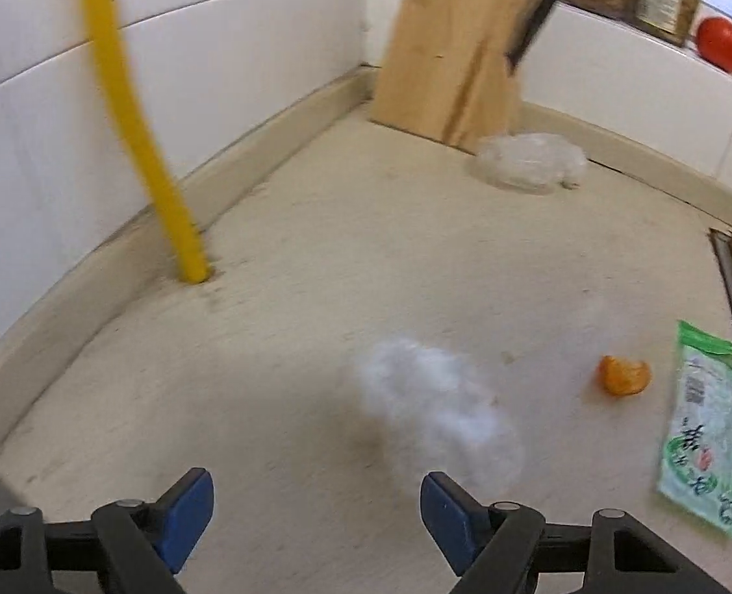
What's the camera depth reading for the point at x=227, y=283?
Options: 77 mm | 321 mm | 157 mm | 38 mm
321 mm
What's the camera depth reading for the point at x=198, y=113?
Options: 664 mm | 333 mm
333 mm
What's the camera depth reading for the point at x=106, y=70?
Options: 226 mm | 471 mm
226 mm
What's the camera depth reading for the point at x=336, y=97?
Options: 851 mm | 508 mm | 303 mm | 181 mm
508 mm
